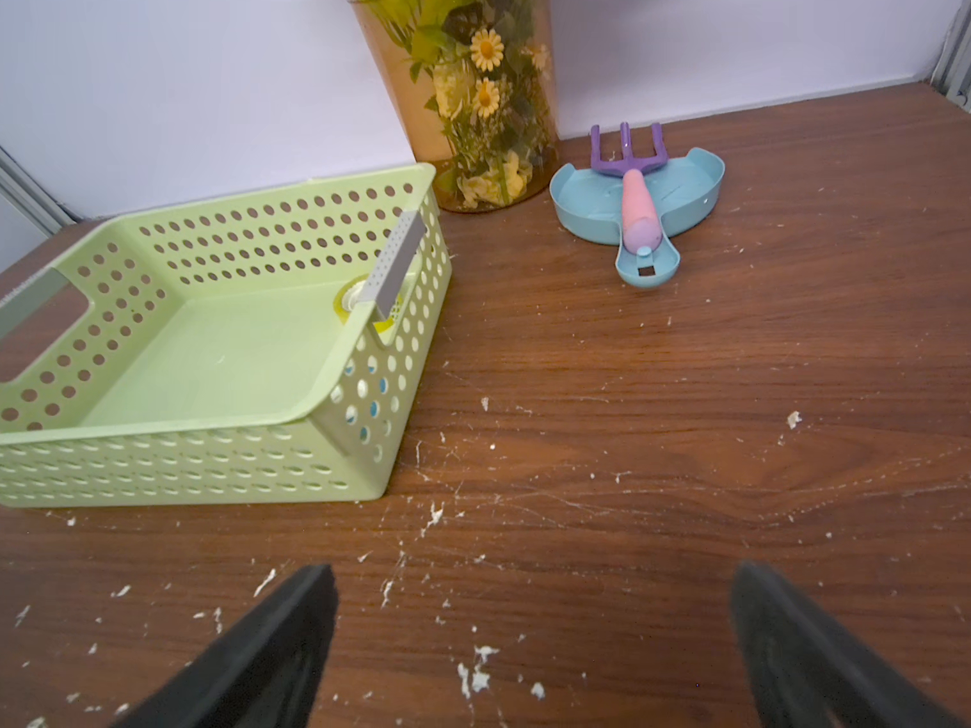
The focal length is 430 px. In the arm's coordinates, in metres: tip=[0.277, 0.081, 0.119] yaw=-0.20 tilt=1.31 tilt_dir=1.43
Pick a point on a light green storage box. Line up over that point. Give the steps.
Light green storage box: at (212, 390)
Where the gripper would land: (589, 707)
Error right in the picture: about -0.267 m
Error up in the picture: about 0.188 m
Picture right, in the arm's axes = (cos(yaw), sin(yaw)) = (cos(-0.20), sin(-0.20)) = (0.980, -0.199)
Picture up, in the arm's axes = (-sin(yaw), cos(yaw)) = (0.199, 0.980)
Move = error right * picture right + error up * picture up = -0.267 * (0.980, -0.199) + 0.188 * (0.199, 0.980) = (-0.224, 0.237) m
Target = tip + move = (0.277, 0.081) + (-0.224, 0.237) = (0.053, 0.318) m
Distance to move = sqrt((-0.224)^2 + 0.237^2) = 0.326 m
Lined up before moving (within 0.02 m)? 0.326 >= 0.02, so no
